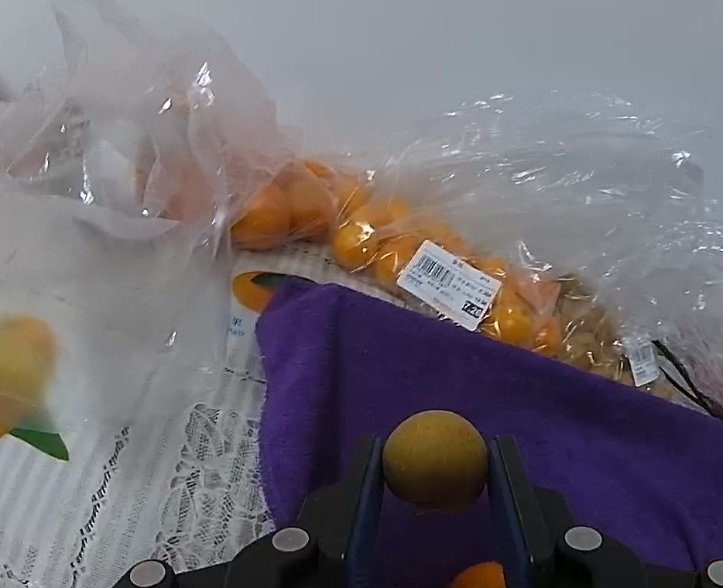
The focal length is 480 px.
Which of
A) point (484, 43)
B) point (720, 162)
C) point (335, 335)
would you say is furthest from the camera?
point (720, 162)

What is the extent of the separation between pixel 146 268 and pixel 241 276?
5.4cm

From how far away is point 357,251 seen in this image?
0.299 metres

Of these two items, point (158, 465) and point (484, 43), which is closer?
point (158, 465)

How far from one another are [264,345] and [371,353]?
49 millimetres

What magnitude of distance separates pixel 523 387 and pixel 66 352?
0.740ft

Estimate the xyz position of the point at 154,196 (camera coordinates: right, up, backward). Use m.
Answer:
(-0.089, 0.042, -0.187)

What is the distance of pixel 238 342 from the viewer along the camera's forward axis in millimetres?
224

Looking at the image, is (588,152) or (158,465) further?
(588,152)

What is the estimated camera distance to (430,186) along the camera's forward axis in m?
0.320

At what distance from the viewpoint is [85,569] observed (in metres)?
0.117

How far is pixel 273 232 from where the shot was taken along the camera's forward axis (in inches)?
11.23

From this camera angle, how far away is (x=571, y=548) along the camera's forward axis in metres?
0.068

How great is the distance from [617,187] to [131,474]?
374 millimetres

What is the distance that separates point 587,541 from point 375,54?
1.089 ft

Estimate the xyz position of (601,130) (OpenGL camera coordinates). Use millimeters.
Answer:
(185, 134, -327)

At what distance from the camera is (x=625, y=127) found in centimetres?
32.6

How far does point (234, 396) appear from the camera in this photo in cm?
19.9

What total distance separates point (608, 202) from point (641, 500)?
0.749 feet

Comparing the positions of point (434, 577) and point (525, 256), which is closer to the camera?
point (434, 577)

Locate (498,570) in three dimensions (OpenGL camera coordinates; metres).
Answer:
(0.043, -0.093, -0.136)

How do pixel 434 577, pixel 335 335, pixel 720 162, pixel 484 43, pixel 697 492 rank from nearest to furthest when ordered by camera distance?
pixel 434 577
pixel 335 335
pixel 697 492
pixel 484 43
pixel 720 162

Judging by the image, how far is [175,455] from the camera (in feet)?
0.541
